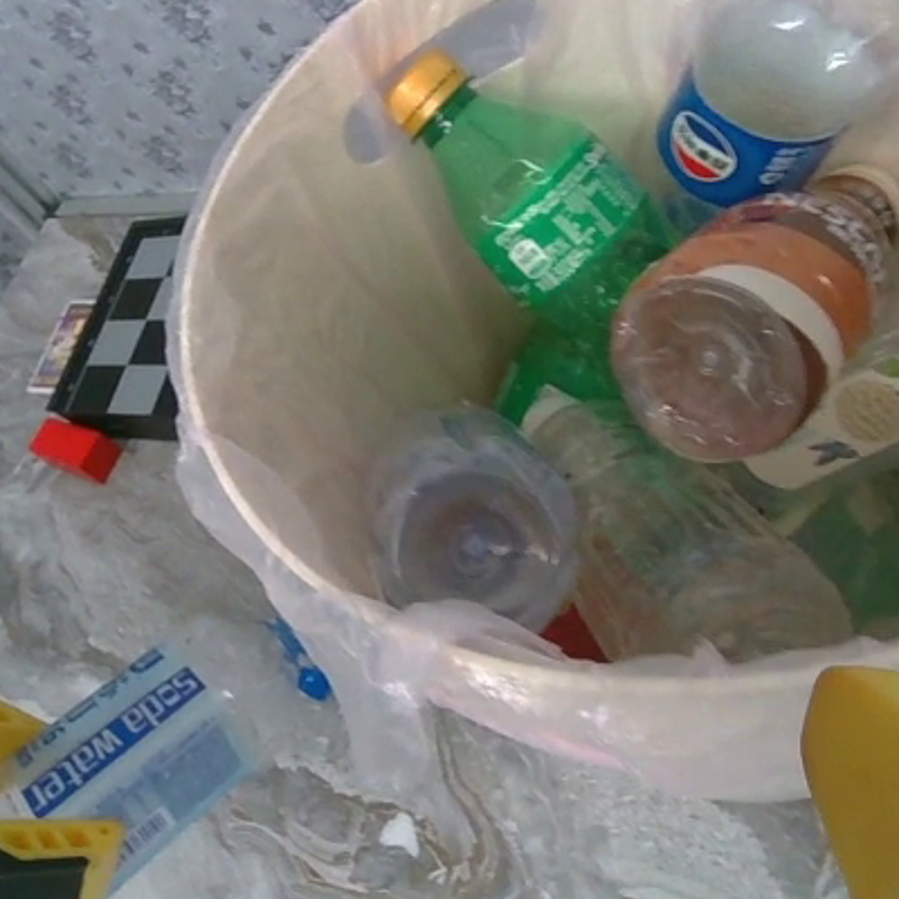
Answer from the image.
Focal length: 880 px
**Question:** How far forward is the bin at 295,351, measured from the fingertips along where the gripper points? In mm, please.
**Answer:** 208 millimetres from the fingertips.

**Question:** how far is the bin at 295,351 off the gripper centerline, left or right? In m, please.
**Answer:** Approximately 0.024 metres to the left.

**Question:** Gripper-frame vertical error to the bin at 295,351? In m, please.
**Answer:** Move 0.046 metres down.

